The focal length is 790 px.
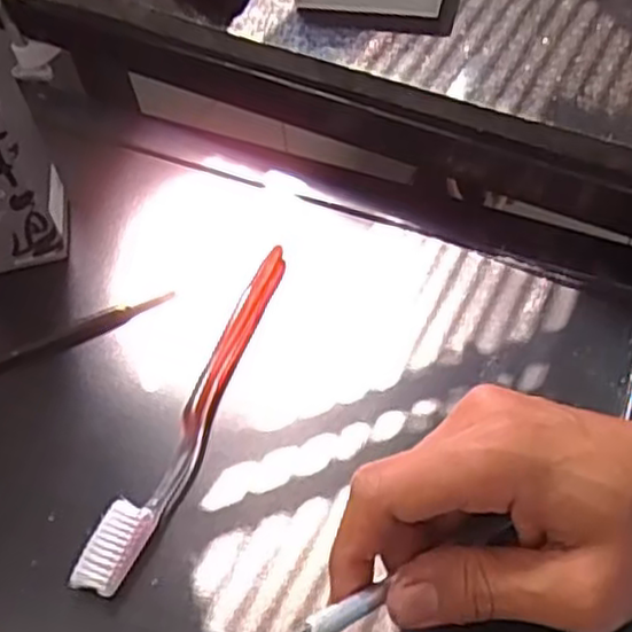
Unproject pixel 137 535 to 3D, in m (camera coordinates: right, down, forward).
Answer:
(-0.075, 0.091, 0.357)

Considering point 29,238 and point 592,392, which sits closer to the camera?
point 592,392

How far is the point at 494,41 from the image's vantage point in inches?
16.95

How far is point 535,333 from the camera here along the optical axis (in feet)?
1.323

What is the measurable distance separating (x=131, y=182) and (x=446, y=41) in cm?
21.8

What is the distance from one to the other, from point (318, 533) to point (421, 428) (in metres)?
0.066

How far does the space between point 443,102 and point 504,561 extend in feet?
0.777

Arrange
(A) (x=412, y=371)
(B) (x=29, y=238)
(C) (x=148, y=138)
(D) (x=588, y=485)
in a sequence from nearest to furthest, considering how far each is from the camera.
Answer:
1. (D) (x=588, y=485)
2. (A) (x=412, y=371)
3. (B) (x=29, y=238)
4. (C) (x=148, y=138)

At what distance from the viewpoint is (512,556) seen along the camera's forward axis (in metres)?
0.285

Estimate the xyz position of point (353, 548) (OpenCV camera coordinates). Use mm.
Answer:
(14, 79, 283)

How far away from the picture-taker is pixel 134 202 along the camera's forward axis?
1.674ft

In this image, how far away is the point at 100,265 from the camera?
0.518 metres

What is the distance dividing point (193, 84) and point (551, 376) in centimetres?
28.7

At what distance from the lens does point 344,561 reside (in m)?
0.284

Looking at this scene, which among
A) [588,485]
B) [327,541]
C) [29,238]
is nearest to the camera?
[588,485]

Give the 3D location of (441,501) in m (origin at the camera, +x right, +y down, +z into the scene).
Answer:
(0.043, 0.063, 0.277)

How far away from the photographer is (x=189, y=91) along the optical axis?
0.509m

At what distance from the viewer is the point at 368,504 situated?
27.8cm

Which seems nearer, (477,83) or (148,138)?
(477,83)

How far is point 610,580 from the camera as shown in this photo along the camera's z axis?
0.879 feet

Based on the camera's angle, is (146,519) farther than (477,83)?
No

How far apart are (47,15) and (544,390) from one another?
405 millimetres

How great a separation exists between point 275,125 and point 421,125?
104 millimetres
